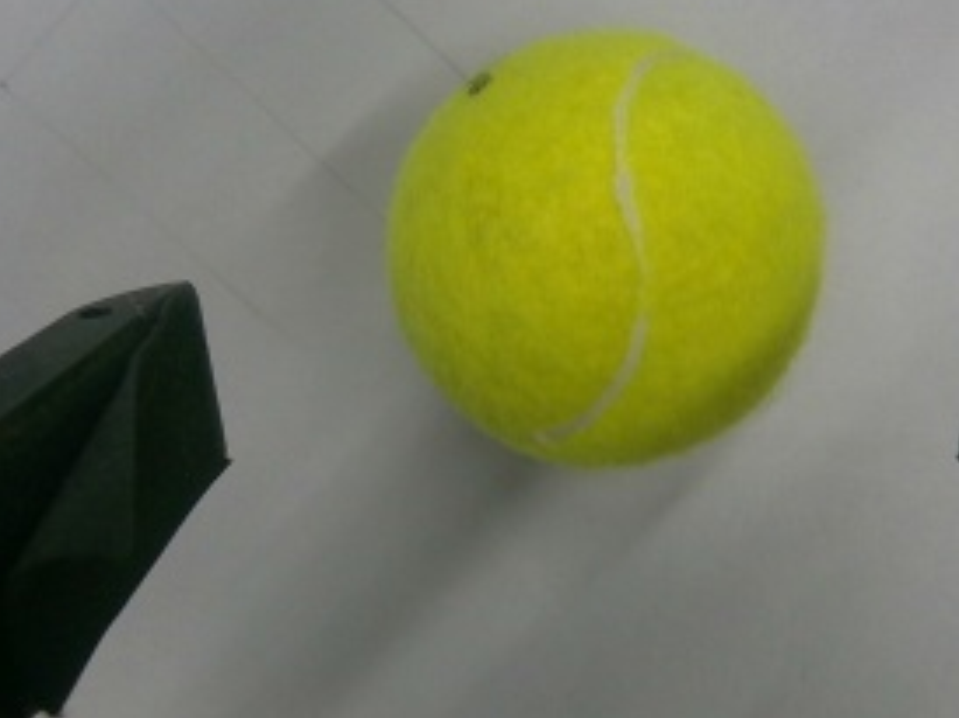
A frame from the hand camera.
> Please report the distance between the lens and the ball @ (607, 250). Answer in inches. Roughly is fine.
4 in
